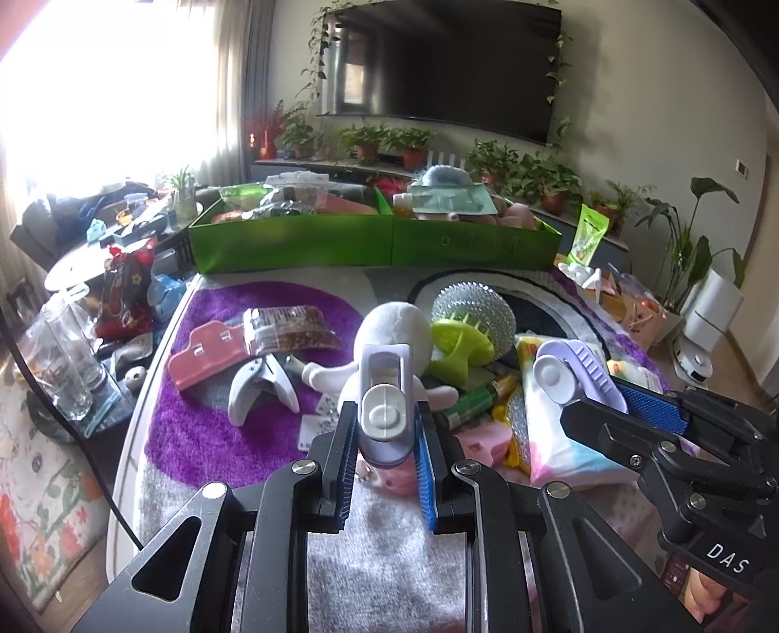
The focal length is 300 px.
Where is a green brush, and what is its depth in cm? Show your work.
Position in the image: (457, 341)
Endpoints: (432, 332), (513, 336)
Size in pixels = sqrt((513 - 432)^2 + (336 - 332)^2) = 81 px
Real size: about 6.6 cm
Distance from the camera = focal length * real size / size in pixels = 300 * 6.6 / 81 = 24.4 cm
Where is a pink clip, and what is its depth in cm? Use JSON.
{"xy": [210, 351], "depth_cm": 22.6}
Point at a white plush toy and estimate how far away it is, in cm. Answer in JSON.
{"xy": [394, 331], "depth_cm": 21.2}
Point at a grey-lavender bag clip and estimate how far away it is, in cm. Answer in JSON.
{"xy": [384, 389], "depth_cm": 10.5}
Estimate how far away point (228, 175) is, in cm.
214.5
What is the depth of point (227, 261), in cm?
34.4
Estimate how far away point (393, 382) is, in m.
0.11
